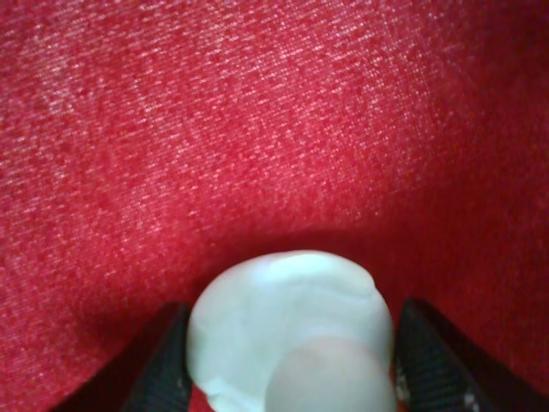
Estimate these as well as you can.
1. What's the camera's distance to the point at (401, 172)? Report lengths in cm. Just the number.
12.3
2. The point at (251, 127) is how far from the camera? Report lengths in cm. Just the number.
11.7
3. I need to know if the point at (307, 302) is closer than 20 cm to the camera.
yep
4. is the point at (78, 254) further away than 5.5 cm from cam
yep
